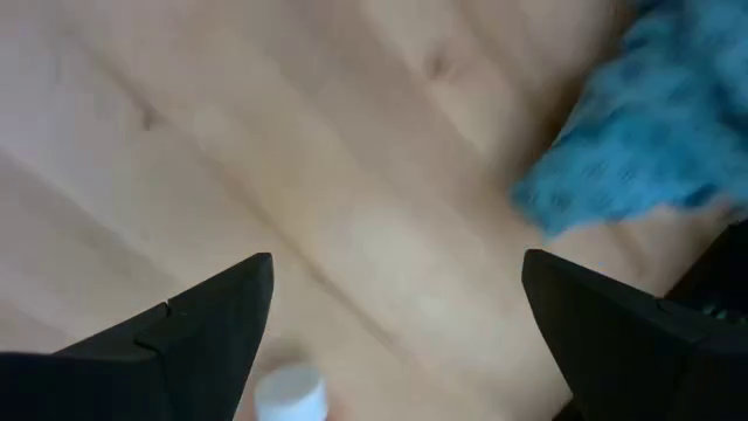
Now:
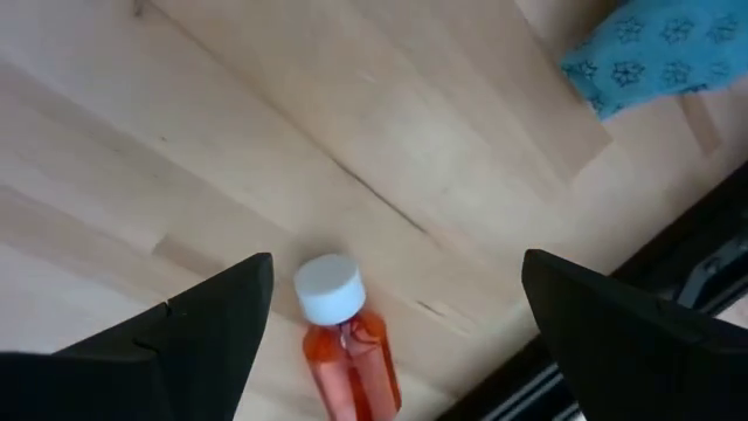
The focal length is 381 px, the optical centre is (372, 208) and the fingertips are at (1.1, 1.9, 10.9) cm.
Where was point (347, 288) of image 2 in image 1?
[309, 400]
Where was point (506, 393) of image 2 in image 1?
out of view
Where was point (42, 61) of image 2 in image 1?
[44, 157]
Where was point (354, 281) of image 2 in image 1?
[317, 394]
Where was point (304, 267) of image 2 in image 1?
[267, 376]
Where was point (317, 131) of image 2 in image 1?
[295, 237]
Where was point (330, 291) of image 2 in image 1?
[291, 402]
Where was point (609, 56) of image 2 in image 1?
[547, 186]
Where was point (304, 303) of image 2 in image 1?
[260, 415]
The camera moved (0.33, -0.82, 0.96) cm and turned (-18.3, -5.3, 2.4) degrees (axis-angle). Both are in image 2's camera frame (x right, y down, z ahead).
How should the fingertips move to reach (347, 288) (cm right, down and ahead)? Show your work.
Same point in image 1: (309, 400)
Lens distortion: small, but the parallax is too slight for a reliable depth
Depth by eye: about 16.8 cm
Right of the camera = (x - centre x) * depth / focal length = (347 - 372) * 16.8 / 381 = -1.1 cm
Down from the camera = (y - centre y) * depth / focal length = (288 - 208) * 16.8 / 381 = 3.5 cm
From the fingertips = (right, down, depth) - fingertips = (-1.1, 3.5, 16.8) - (1.1, 1.9, 10.9) = (-2.2, 1.6, 5.9) cm
Is that point where the fingertips would close? no
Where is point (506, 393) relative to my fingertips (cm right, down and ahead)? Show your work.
Same point in image 1: out of view, so can't triangulate
Depth by eye: about 25.3 cm
Right of the camera: about 9.0 cm
Down from the camera: about 12.4 cm
From the fingertips = (right, down, depth) - fingertips = (9.0, 12.4, 25.3) - (1.1, 1.9, 10.9) = (7.9, 10.5, 14.4) cm
Is that point where the fingertips would close? no
